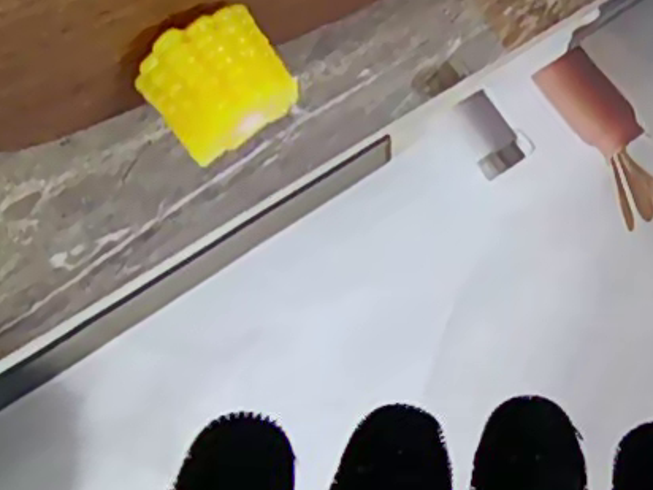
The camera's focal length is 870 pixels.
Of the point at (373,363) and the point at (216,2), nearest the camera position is the point at (216,2).
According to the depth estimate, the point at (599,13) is 79.2 centimetres from the camera.
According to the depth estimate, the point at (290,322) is 66.4 centimetres from the camera.
